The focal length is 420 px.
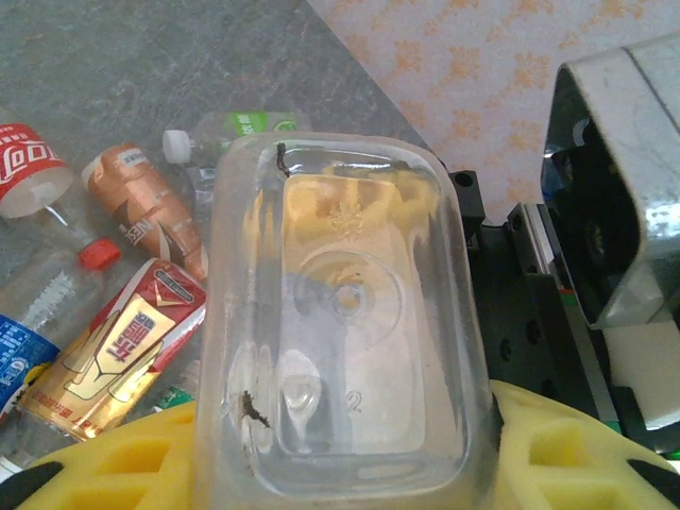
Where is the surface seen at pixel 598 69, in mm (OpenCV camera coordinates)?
(48, -34, 76)

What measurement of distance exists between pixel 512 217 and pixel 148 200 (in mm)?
310

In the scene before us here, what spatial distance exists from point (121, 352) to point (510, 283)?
10.83 inches

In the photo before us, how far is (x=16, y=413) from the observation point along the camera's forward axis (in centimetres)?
28.4

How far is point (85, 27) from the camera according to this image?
1.464 feet

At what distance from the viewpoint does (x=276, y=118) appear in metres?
0.46

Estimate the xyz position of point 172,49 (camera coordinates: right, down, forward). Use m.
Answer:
(-0.192, -0.245, 0.491)

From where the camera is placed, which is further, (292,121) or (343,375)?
(292,121)

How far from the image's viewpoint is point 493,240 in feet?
0.49

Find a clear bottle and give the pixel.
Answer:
(340, 308)

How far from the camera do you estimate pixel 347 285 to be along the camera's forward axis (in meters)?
0.09

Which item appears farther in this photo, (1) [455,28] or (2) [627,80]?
(1) [455,28]

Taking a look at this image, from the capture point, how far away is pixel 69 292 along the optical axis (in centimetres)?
31.3

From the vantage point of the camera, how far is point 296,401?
83 mm

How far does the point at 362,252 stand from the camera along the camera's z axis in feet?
0.31

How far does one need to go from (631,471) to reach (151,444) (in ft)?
0.26

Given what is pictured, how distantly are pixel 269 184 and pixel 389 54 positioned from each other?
2.192 ft

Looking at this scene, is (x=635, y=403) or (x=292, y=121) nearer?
(x=635, y=403)
